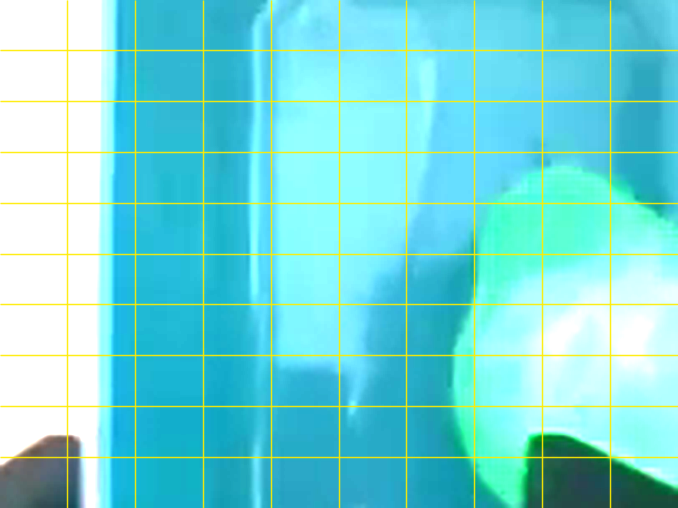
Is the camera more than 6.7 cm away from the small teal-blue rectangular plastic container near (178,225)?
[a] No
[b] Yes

b

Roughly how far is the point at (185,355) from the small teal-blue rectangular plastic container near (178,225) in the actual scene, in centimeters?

2.1 cm

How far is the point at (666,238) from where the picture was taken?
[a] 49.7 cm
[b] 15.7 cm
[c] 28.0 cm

b

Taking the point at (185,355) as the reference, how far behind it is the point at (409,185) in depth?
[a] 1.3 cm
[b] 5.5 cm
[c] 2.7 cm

c

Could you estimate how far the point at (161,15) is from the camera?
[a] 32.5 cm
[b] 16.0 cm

b

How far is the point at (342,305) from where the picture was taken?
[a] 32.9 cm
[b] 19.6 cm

b

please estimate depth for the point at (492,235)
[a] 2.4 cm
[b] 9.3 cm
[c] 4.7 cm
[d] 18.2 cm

d

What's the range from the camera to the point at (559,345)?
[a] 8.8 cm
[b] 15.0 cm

b

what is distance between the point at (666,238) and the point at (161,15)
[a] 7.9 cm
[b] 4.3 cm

a

